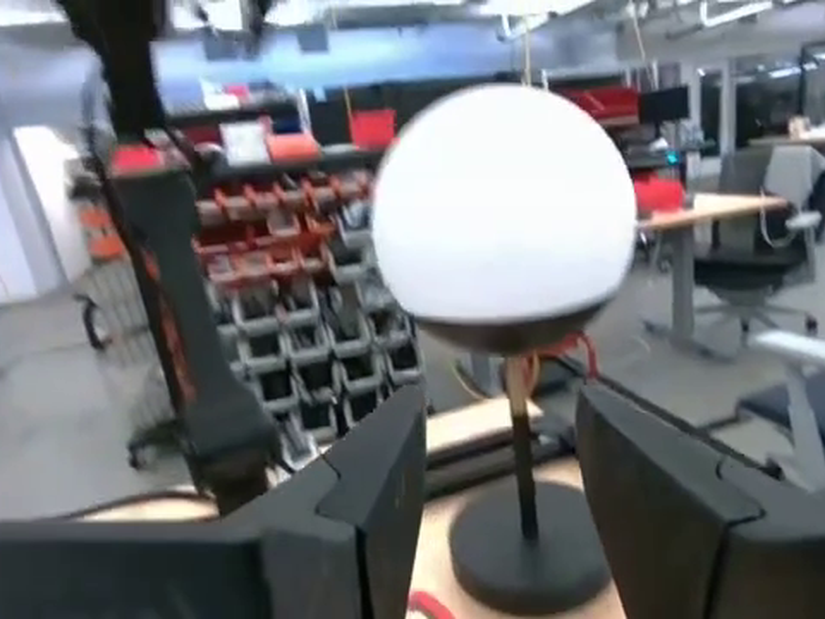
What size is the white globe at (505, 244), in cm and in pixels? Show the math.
Physical span ≈ 18.9 cm
Endpoints: (505, 85), (505, 355)
Apparent span = 355 − 85 = 270 px
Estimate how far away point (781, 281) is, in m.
2.778
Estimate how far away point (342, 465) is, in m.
0.071
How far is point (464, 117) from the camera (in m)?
0.373
